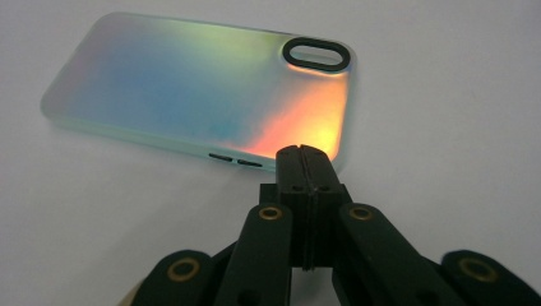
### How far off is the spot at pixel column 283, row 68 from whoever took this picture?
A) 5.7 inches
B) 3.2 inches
A) 5.7 inches

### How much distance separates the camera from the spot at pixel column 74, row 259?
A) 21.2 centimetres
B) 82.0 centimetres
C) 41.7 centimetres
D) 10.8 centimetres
D) 10.8 centimetres

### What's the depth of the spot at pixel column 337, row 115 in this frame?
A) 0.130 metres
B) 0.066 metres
A) 0.130 metres

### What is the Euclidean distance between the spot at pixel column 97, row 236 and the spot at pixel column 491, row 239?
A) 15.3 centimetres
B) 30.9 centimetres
A) 15.3 centimetres

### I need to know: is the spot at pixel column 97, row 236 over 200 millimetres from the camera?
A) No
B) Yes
A) No

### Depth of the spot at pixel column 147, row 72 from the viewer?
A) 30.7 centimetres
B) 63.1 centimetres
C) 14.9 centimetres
C) 14.9 centimetres

